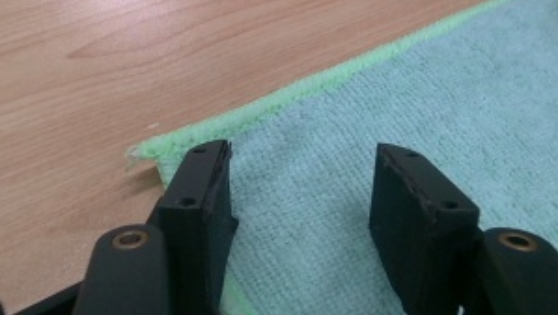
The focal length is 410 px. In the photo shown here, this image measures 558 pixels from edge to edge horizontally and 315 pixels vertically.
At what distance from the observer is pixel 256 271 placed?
9.1cm

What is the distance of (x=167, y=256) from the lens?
0.221 feet

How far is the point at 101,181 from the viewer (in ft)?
0.362

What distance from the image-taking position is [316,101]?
126mm

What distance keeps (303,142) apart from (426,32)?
80mm

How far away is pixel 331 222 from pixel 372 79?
0.205 ft

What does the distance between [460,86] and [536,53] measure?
0.134ft

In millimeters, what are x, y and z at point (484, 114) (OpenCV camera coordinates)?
(66, -14, 131)

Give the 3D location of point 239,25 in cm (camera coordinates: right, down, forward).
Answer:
(-1.4, -4.7, 14.8)

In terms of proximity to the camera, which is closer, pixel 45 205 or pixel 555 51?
pixel 45 205

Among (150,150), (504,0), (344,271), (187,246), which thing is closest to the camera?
(187,246)

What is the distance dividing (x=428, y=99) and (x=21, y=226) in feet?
0.408

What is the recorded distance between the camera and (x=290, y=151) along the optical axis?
108 mm

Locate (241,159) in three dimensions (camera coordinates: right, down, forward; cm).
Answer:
(-1.0, 0.1, 10.5)

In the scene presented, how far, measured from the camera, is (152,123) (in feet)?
0.400

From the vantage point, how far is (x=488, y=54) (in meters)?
0.155

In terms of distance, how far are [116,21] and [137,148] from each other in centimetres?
5.3

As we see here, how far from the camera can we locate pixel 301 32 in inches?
5.89

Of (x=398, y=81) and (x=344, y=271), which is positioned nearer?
(x=344, y=271)

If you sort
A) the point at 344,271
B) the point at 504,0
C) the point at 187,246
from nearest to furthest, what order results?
the point at 187,246 < the point at 344,271 < the point at 504,0

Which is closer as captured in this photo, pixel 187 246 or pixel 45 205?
pixel 187 246

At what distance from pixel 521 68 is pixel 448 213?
11.2 centimetres

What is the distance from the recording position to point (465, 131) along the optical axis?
0.125 metres
